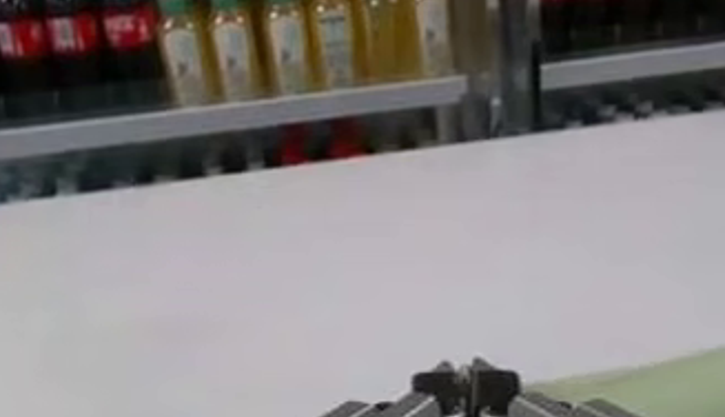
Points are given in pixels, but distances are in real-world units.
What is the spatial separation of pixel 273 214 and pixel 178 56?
638mm

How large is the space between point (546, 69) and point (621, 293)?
802 millimetres

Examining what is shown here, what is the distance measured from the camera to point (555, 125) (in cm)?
132.9

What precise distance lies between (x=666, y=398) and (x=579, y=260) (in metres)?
0.125

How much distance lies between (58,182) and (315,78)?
0.472 meters

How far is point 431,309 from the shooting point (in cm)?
36.2

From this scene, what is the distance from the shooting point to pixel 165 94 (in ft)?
3.553

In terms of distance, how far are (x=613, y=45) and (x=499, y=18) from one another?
0.891 feet

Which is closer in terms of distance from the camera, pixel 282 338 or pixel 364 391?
pixel 364 391

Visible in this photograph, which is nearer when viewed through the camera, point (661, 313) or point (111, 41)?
point (661, 313)

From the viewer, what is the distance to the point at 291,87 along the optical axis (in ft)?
3.569

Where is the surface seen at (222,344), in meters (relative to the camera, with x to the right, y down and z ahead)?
(-0.065, 0.064, 0.353)

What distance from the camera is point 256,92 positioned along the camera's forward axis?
3.556ft

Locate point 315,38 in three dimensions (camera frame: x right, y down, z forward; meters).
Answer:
(-0.066, -0.248, 1.079)

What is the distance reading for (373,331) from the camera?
0.349m

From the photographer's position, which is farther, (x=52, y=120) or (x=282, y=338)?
(x=52, y=120)

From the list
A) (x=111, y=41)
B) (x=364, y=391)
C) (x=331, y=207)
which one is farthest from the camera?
(x=111, y=41)

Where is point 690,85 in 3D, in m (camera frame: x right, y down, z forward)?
(0.656, -0.245, 1.411)

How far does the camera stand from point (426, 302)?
36.7 centimetres

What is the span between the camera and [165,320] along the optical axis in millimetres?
377

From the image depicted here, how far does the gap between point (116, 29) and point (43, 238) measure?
62.2 centimetres

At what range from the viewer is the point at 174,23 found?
1.043m

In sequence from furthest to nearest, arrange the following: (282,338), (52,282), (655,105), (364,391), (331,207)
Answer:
(655,105), (331,207), (52,282), (282,338), (364,391)
